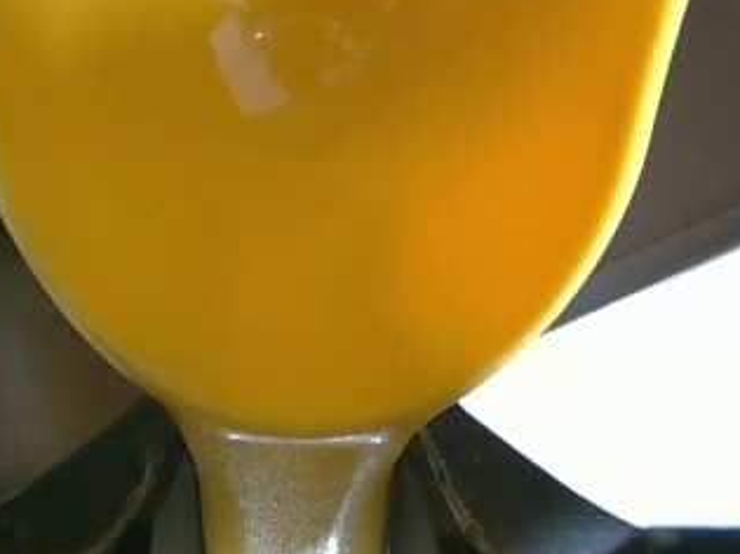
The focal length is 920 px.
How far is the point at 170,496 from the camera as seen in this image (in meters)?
0.082

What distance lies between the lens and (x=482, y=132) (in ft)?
0.338

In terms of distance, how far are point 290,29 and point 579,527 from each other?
62 millimetres

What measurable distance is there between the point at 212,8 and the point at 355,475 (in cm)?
5.7

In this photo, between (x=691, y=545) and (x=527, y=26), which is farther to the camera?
(x=527, y=26)

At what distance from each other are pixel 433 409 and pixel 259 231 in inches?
1.14

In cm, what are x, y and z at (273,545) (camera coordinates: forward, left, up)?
(10.8, 1.1, -3.1)

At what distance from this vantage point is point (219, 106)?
0.106 meters

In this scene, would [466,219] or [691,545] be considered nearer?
[691,545]

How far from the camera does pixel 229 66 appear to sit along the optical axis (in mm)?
105

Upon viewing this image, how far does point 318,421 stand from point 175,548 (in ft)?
0.083

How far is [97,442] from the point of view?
9.3cm

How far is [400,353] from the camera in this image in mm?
106

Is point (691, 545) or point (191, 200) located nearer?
point (691, 545)

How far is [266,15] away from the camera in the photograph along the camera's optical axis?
103 millimetres

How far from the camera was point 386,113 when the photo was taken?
0.105 meters

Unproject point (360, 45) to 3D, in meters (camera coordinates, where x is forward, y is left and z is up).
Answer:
(0.104, 0.001, 0.027)

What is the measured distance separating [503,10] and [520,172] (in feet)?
0.059

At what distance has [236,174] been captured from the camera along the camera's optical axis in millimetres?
108

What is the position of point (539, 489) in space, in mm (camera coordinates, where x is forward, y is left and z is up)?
(83, -15, -18)
